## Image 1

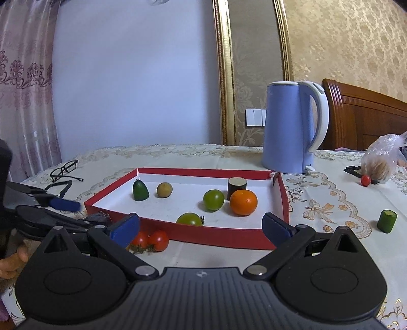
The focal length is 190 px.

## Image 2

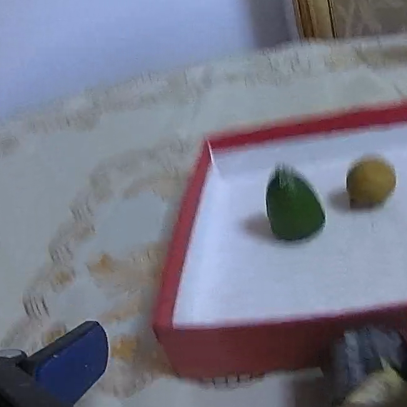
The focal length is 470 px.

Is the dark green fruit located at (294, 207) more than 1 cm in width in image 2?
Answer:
Yes
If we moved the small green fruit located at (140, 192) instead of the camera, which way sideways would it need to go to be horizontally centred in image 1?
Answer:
right
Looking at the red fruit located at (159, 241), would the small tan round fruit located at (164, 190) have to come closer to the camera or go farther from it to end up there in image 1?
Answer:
closer
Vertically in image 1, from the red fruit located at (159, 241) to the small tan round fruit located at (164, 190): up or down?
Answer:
up
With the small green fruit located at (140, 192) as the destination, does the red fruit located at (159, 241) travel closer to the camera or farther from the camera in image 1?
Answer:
farther
